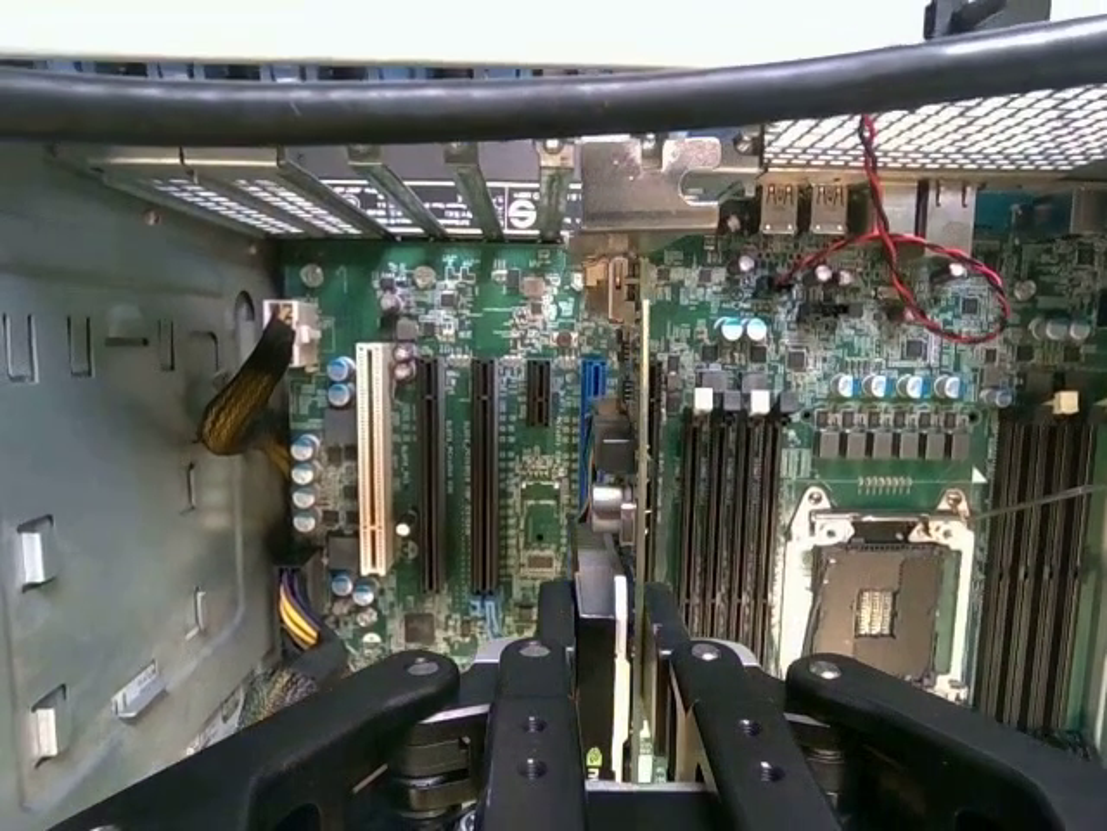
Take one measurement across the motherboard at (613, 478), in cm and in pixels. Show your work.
Actual size ≈ 31.0 cm
Opposite edges: (293, 478), (1090, 478)
Apparent size = 1090 - 293 = 797 px
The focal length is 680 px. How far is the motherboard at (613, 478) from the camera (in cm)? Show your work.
Distance from the camera = focal length · actual size / apparent size = 680 · 31.0 / 797 = 26.4 cm
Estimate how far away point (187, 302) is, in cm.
20.1
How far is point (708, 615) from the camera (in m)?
0.268
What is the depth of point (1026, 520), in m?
0.266
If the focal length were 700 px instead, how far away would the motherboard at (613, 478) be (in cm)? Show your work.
Distance from the camera = focal length · actual size / apparent size = 700 · 31.0 / 797 = 27.2 cm
